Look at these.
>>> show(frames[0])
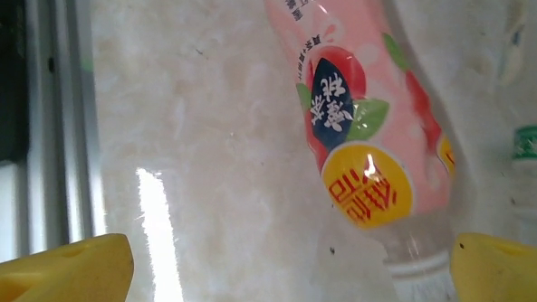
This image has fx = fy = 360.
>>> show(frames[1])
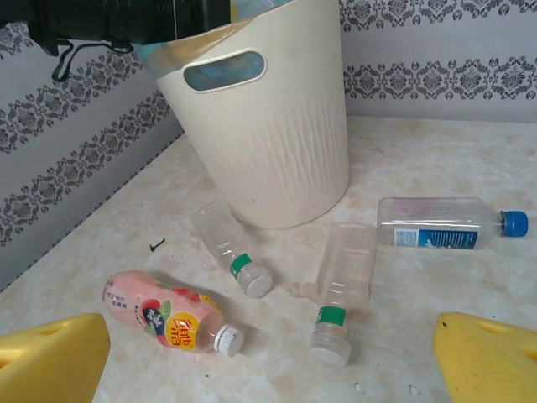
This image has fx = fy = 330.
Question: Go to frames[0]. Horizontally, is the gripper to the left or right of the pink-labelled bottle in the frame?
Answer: Left

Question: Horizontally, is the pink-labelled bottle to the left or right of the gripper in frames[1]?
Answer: Left

